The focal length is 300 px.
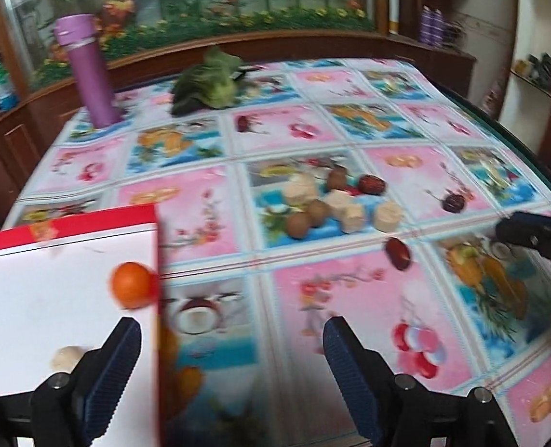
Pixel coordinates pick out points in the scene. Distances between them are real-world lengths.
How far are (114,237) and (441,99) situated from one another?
0.635 metres

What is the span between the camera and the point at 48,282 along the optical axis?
0.199 metres

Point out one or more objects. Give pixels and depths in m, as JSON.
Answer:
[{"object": "red box", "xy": [55, 232], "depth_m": 0.219}, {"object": "beige chunk", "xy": [65, 358], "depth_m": 0.133}]

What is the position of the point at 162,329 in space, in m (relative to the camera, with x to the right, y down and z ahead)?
(-0.077, 0.073, 0.185)

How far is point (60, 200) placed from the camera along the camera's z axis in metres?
0.293

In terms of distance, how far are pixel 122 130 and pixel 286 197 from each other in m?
0.323

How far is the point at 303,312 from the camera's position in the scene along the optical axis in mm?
196

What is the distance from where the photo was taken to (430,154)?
0.349m

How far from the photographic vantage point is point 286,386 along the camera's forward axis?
15.9 centimetres

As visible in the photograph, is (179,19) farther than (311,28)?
No

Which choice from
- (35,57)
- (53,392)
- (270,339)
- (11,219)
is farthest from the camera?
(35,57)

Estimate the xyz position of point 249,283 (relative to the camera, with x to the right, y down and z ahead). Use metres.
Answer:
(-0.018, 0.044, 0.214)

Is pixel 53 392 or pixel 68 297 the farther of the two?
pixel 68 297

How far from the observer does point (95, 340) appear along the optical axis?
167mm

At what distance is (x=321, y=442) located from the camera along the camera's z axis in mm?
133

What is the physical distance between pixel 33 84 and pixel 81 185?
1.235 metres

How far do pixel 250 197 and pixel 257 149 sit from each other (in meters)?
0.091

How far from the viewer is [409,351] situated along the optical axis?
0.172m
